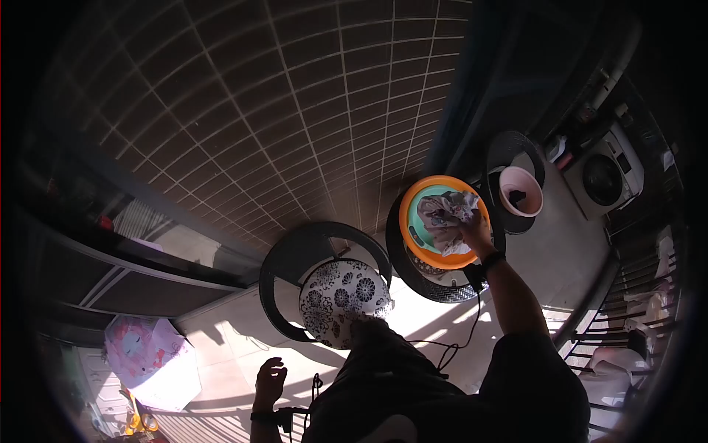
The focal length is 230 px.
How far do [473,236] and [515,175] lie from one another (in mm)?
841

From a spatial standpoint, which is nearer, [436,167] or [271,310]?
[271,310]

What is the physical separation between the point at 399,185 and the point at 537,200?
0.855m

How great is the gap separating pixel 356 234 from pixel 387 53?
0.638 metres

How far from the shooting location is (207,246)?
1367mm

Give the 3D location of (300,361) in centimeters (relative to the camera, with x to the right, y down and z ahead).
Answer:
(-34.4, 87.6, 116.1)

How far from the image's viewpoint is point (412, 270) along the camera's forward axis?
0.836 meters

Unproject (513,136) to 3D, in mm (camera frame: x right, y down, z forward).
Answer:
(921, -486, 1025)

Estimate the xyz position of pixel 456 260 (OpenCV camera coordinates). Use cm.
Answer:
(35.4, 14.6, 73.7)

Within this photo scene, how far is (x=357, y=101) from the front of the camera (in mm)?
428

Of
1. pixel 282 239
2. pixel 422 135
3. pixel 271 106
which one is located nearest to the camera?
pixel 271 106

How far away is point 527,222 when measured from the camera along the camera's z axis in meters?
1.117

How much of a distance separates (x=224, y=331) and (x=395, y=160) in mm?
1556

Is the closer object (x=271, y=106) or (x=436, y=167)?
(x=271, y=106)

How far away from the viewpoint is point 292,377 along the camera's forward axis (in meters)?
1.096

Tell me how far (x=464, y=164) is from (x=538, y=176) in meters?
0.525

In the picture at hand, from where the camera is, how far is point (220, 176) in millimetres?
421

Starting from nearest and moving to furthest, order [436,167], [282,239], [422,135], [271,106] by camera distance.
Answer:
[271,106] < [422,135] < [282,239] < [436,167]

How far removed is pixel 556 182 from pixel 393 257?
1893mm

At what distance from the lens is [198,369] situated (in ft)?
3.642

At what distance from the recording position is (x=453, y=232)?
579 millimetres

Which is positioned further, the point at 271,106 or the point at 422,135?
the point at 422,135

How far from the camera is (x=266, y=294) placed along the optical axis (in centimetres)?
78.0
